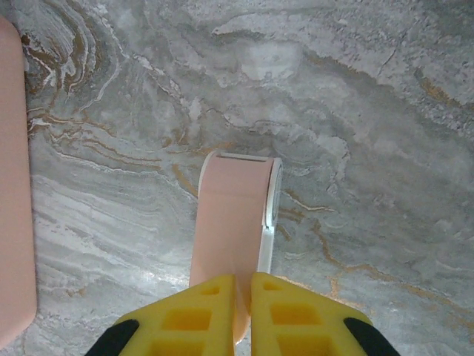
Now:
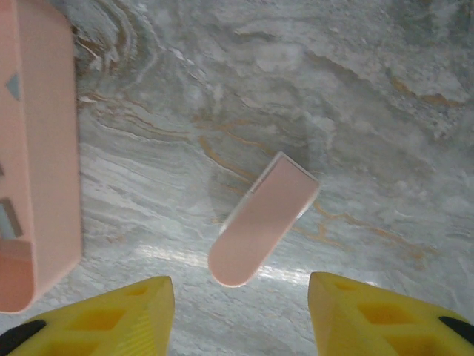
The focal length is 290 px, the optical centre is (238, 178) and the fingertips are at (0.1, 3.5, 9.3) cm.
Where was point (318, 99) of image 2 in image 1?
[324, 112]
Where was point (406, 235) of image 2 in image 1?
[455, 295]
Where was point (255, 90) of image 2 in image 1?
[242, 103]
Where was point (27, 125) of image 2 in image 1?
out of view
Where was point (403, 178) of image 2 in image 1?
[445, 216]
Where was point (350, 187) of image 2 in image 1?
[372, 228]
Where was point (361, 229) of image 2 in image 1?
[390, 286]
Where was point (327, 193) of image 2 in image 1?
[340, 236]
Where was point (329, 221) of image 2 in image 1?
[344, 274]
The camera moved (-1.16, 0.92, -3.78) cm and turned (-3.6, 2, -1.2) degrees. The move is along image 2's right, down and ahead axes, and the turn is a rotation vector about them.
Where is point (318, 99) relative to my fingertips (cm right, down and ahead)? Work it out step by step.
Same point in image 1: (324, 112)
Lens distortion: small
Without the rotation = (324, 112) rotated by (3.6, -2, 1.2) degrees = (316, 95)
Disparity in y = 95 - 99 = -4 px, too small to triangulate
Depth by eye: about 15.2 cm
Right of the camera = (x - centre x) * depth / focal length = (318 - 238) * 15.2 / 290 = 4.2 cm
Down from the camera = (y - centre y) * depth / focal length = (99 - 178) * 15.2 / 290 = -4.1 cm
Offset = (right, down, depth) - fingertips = (4.2, -4.1, 15.2) - (0.1, 3.5, 9.3) = (4.1, -7.6, 5.9) cm
Between the fingers? no
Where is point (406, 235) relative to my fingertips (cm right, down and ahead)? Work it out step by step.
Same point in image 1: (455, 295)
Lens distortion: small
Without the rotation = (455, 295) rotated by (3.6, -2, 1.2) degrees = (433, 276)
Disparity in y = 276 - 235 = 41 px
Pixels from centre = 276 - 178 = 98 px
Depth = (focal length * move down - pixels from centre * move ahead) / disparity = (290 * 0.92 - 98 * (-3.78)) / 41 = (266.8 - (-370.44)) / 41 = 637.24 / 41 = 15.5 cm
Right of the camera = (x - centre x) * depth / focal length = (406 - 238) * 15.5 / 290 = 9.0 cm
Down from the camera = (y - centre y) * depth / focal length = (235 - 178) * 15.5 / 290 = 3.0 cm
Offset = (right, down, depth) - fingertips = (9.0, 3.0, 15.5) - (0.1, 3.5, 9.3) = (8.9, -0.5, 6.2) cm
Between the fingers? no
